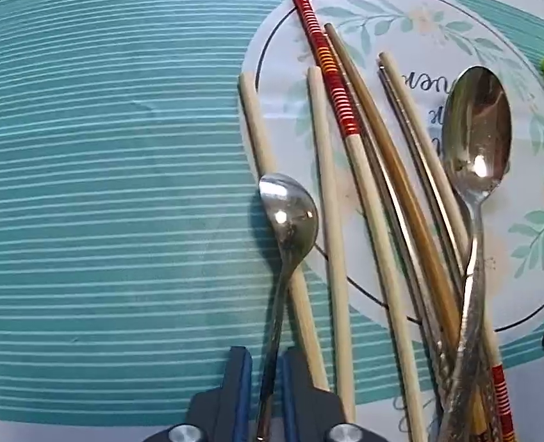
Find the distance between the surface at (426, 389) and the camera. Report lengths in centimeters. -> I'd estimate 13.5 centimeters.
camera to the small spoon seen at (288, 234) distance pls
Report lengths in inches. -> I'd estimate 5.2 inches.
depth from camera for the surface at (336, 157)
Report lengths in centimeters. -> Looks like 15.7 centimeters.
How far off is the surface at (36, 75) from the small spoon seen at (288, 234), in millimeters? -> Around 133 millimeters.
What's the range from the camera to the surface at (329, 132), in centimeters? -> Its depth is about 15.7 centimeters.
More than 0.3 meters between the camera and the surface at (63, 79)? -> nope
